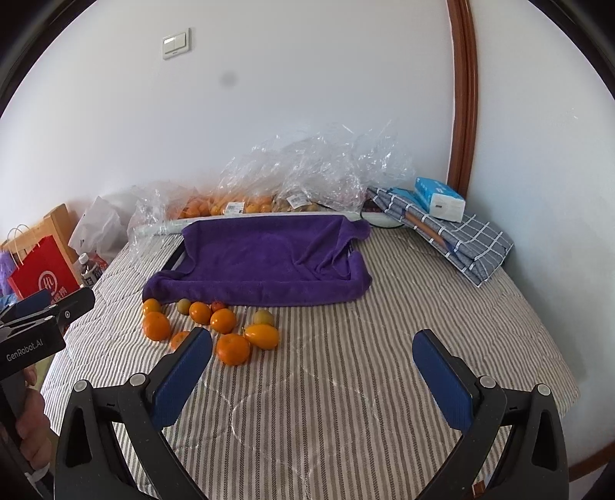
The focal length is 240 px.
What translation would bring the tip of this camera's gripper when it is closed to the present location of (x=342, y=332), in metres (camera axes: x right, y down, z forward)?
(0.038, 0.054, 0.166)

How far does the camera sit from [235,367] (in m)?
0.254

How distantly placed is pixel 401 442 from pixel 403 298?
0.696 ft

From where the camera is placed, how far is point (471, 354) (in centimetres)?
24.3

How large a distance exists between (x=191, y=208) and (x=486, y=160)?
81.2 centimetres

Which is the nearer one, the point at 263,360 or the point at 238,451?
the point at 238,451

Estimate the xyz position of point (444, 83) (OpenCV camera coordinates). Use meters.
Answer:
(0.382, -0.513, 0.454)

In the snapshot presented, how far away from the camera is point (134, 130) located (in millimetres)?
479

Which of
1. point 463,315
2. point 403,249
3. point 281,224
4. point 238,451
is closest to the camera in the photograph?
point 238,451

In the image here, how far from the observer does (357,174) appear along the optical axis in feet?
1.518

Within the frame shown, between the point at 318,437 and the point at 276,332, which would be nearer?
the point at 318,437

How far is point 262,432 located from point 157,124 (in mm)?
746

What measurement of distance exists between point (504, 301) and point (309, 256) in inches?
14.50

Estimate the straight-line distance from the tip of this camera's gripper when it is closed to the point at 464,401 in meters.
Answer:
0.088

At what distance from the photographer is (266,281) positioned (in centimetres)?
32.1

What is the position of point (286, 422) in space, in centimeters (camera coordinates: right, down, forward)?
(-2.6, 16.5, 20.1)

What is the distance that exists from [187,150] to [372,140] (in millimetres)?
491

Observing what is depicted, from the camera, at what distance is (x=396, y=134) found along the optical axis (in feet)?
1.821

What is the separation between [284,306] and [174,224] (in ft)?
1.222

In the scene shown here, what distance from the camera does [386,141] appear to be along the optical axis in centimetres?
39.7

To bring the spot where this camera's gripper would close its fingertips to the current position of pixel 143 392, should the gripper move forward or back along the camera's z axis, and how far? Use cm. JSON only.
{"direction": "back", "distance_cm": 7.1}

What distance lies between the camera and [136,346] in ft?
0.865

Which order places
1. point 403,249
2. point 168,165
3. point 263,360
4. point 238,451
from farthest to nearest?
1. point 168,165
2. point 403,249
3. point 263,360
4. point 238,451

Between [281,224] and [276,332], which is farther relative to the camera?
[281,224]

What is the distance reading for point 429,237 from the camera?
41.2cm

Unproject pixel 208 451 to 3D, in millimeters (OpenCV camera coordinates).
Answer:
(-106, 194, 167)

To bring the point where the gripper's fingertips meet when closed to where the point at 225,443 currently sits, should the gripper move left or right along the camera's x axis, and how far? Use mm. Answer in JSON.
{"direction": "left", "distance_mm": 89}
